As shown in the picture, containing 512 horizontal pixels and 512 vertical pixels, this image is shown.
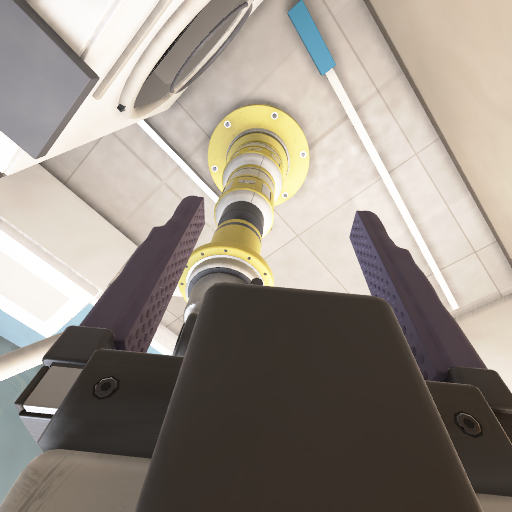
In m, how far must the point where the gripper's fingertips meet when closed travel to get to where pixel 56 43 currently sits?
0.408

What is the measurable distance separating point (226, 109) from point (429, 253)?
111.7cm

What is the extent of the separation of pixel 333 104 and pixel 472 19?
0.625 metres

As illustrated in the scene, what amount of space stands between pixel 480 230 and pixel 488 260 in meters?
0.187

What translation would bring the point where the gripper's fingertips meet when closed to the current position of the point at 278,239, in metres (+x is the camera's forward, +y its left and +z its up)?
(1.327, -0.098, 0.060)

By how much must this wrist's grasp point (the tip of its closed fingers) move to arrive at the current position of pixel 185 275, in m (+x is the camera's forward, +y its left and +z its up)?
(0.378, 0.138, -0.056)

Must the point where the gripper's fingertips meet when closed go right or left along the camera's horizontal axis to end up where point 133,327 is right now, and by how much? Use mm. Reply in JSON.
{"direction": "left", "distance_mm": 46}

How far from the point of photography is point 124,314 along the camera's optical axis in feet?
0.283

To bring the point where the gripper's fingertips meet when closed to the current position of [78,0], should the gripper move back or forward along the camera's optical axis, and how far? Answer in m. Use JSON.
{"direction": "forward", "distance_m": 0.201}

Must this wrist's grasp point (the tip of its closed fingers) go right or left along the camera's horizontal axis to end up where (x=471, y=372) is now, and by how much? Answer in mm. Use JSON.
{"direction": "right", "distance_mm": 42}

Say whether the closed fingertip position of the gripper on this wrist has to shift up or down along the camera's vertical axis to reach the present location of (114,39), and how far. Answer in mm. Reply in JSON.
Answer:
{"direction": "up", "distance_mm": 285}

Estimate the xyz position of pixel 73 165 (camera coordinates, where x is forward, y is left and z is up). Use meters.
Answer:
(1.370, 0.822, 0.408)

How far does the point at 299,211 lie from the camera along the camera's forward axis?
1.406 m

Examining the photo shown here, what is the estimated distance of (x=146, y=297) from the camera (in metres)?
0.094

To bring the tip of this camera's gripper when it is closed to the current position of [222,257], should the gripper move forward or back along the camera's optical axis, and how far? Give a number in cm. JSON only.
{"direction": "forward", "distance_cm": 34.8}

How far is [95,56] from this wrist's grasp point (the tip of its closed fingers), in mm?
435

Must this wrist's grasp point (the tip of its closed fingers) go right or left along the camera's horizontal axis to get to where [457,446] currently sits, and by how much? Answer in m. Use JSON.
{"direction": "right", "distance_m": 0.022}

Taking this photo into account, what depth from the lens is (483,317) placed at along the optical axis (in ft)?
5.150

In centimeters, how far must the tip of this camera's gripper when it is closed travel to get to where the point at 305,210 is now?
126.7

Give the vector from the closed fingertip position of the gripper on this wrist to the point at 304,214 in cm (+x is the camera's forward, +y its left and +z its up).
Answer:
(124.5, -21.3, 17.2)
